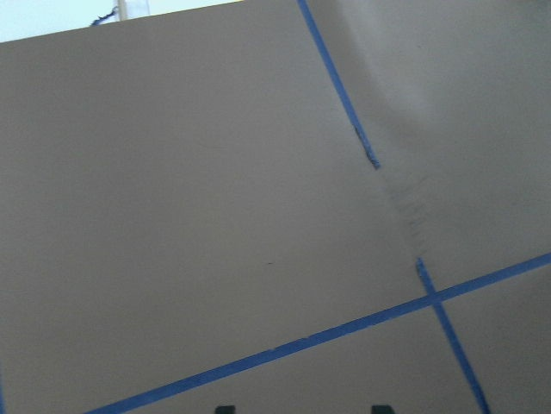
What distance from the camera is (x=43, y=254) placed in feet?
1.223

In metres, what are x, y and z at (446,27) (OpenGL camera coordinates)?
(0.217, 0.232, -0.509)

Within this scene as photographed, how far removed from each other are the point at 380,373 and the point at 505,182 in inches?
9.91

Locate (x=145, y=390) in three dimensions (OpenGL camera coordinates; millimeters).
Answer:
(-113, -155, -344)

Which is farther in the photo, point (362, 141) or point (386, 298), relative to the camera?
point (362, 141)

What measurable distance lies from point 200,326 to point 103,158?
0.196 m

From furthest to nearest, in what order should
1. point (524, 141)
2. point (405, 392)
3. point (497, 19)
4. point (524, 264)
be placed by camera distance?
1. point (497, 19)
2. point (524, 141)
3. point (524, 264)
4. point (405, 392)

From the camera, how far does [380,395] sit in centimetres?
35.9

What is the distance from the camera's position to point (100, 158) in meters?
0.408

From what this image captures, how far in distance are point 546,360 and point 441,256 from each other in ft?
0.447

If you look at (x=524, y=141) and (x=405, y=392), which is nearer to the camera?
(x=405, y=392)

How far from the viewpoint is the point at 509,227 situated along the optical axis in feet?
1.395

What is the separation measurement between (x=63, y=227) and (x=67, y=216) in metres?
0.012

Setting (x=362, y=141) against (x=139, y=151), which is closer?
(x=139, y=151)

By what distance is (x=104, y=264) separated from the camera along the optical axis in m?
0.375

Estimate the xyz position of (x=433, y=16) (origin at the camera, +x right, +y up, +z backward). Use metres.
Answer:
(0.202, 0.247, -0.513)

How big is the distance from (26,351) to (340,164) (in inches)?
13.57

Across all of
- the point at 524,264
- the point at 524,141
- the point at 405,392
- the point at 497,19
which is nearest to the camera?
the point at 405,392

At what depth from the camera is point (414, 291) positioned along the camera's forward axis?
1.289 feet

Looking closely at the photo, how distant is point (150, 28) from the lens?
1.524 ft

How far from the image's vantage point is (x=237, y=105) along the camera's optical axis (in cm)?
44.3

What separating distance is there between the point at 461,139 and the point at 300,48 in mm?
213

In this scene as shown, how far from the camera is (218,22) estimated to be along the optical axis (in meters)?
0.476
